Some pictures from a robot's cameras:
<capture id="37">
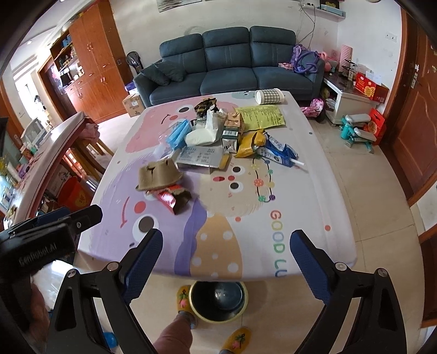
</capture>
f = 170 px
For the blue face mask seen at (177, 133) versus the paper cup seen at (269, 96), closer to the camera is the blue face mask.
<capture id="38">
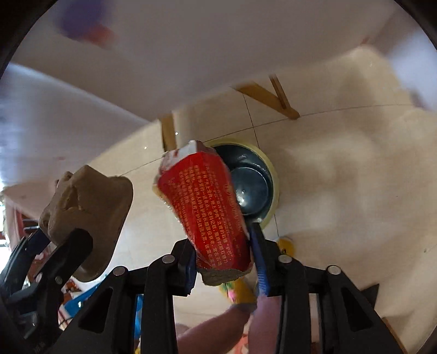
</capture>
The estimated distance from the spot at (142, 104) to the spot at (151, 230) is seventy-seven centimetres.
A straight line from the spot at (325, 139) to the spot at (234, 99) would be forty centimetres long.
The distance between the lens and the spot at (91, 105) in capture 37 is two hundred twenty-eight centimetres.
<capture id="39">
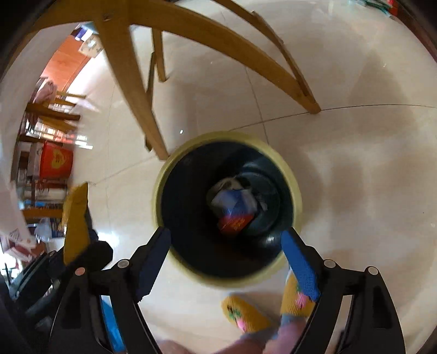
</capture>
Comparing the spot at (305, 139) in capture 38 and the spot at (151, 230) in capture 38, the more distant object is the spot at (151, 230) in capture 38.
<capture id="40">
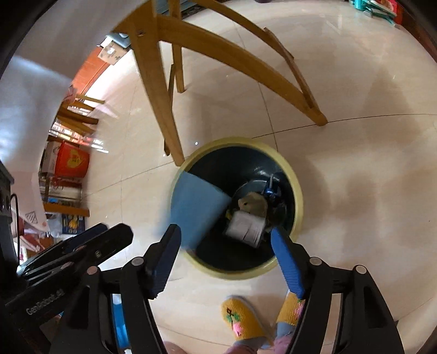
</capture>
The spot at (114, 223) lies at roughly seventy-four centimetres from the camera.
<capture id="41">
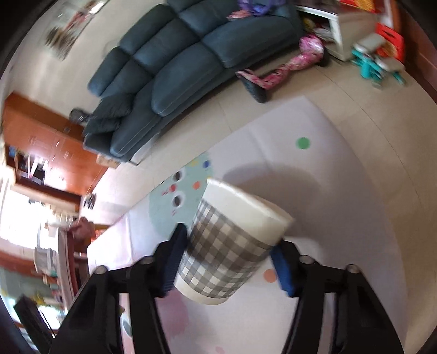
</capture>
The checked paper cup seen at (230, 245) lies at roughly nine centimetres from the camera.
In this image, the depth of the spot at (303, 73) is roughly ninety-three centimetres.
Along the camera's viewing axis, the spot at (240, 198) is nine centimetres out.
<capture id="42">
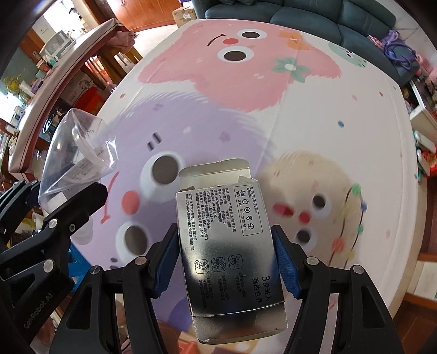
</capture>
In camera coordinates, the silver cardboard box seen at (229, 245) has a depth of ten centimetres.
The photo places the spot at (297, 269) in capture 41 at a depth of seven centimetres.
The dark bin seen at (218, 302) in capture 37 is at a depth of seventy-seven centimetres.
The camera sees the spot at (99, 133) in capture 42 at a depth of nine centimetres.
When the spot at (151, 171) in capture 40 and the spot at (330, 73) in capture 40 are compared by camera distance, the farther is the spot at (151, 171) in capture 40.
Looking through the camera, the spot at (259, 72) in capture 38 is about eleven centimetres away.
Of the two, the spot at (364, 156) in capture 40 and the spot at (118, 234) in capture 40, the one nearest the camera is the spot at (118, 234) in capture 40.
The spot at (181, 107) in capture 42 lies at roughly twenty centimetres from the camera.
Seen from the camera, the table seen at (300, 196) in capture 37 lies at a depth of thirty-five centimetres.
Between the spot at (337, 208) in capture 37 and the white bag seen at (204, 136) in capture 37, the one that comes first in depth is the spot at (337, 208) in capture 37.
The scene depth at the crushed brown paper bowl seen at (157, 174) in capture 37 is thirty-two centimetres.
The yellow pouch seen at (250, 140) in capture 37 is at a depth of forty centimetres.
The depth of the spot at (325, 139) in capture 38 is fifty-four centimetres.
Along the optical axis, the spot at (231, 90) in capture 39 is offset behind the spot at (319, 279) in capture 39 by thirty-seven centimetres.
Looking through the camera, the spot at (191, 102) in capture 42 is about twenty centimetres away.
